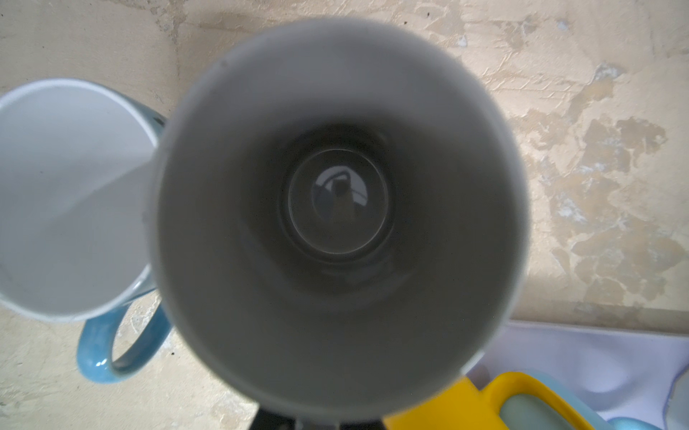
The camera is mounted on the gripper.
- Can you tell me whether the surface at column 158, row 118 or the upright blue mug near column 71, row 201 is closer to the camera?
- Pretty sure it's the surface at column 158, row 118.
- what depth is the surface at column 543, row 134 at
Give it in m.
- About 0.184 meters from the camera.
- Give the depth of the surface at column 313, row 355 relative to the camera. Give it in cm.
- Estimated at 6.5 centimeters.
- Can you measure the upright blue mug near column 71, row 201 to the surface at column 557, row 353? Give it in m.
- That's roughly 0.324 meters.
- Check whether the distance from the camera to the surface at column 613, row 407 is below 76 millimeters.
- no
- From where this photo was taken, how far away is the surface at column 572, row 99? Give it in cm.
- Estimated at 18.3 centimeters.
